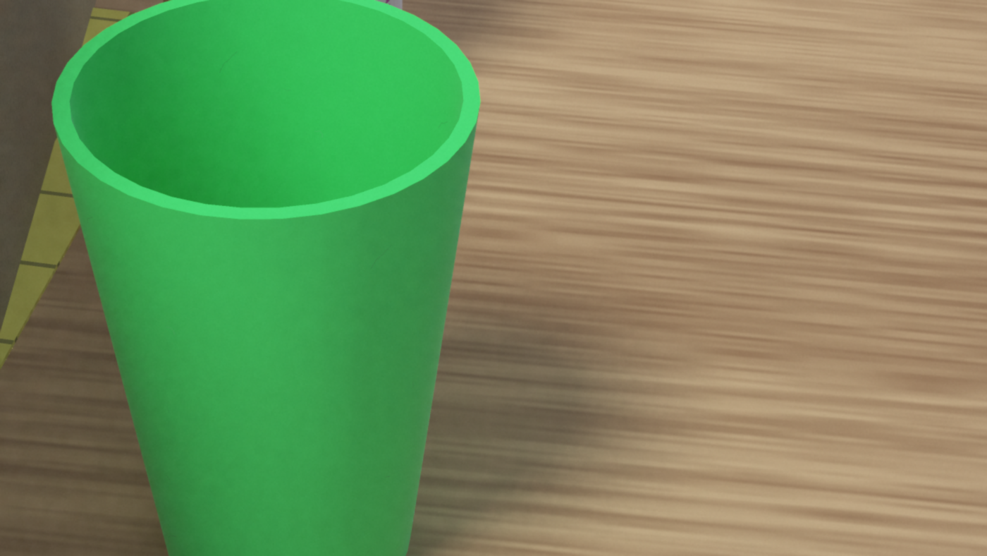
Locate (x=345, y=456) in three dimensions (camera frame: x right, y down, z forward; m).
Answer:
(-0.027, 0.033, 0.327)

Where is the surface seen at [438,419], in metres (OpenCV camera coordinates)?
(-0.013, 0.033, 0.408)

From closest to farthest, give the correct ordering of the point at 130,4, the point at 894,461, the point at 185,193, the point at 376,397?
the point at 376,397
the point at 185,193
the point at 894,461
the point at 130,4

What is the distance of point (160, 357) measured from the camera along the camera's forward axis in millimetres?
311

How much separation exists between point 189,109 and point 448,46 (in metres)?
0.055

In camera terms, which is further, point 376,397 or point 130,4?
point 130,4

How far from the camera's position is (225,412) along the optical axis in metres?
0.314

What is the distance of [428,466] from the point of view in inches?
15.57

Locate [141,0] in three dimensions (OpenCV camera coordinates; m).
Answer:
(-0.110, -0.086, 0.550)

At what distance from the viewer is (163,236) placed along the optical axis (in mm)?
287

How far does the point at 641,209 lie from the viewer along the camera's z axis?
474 millimetres

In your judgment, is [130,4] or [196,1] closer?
[196,1]

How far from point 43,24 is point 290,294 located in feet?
0.684

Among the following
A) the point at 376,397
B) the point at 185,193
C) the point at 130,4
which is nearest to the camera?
the point at 376,397

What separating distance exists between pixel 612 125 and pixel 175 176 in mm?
187

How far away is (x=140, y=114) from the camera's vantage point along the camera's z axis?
0.334 metres

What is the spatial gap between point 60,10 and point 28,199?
67 millimetres

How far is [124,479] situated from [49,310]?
0.063 metres

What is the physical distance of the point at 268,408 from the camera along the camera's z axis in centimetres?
31.2

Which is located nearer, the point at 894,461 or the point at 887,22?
the point at 894,461

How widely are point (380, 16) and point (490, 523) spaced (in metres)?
0.116

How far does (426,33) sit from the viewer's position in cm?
32.7

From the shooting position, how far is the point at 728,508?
389 millimetres
